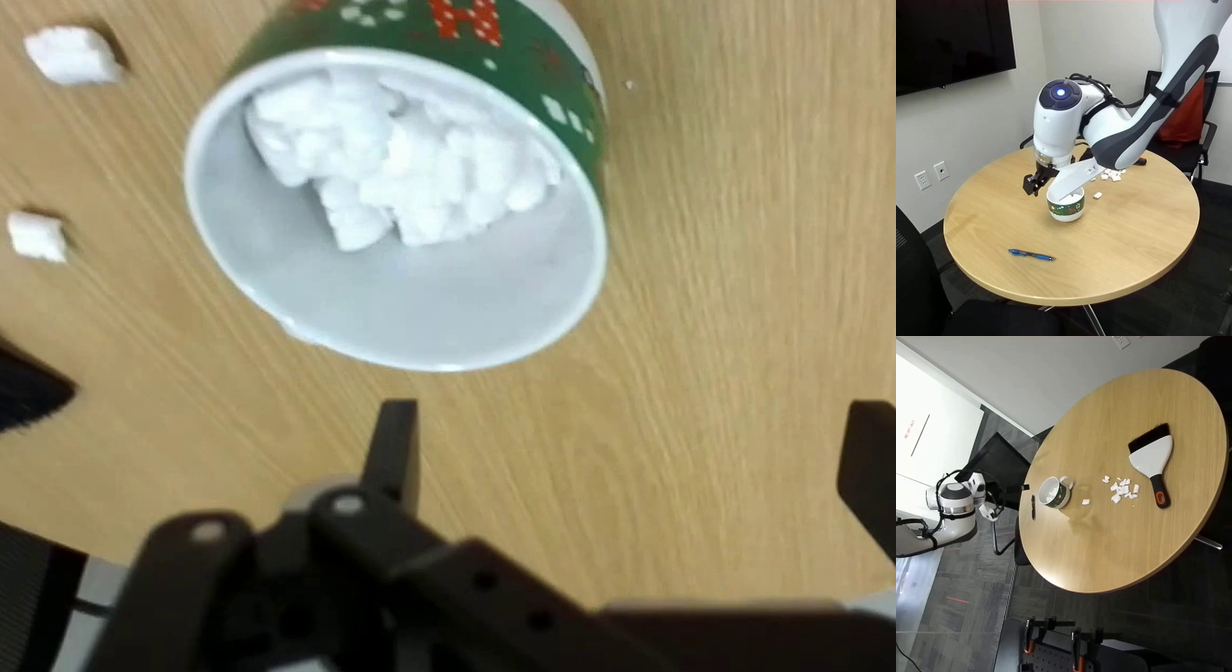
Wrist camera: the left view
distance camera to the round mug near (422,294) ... 28 cm.
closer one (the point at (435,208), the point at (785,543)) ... The point at (435,208).
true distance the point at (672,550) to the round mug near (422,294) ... 36 cm.
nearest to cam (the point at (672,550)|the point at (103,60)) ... The point at (103,60).
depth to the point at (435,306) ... 28 cm.
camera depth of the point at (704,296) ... 35 cm.
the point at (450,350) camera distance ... 27 cm.
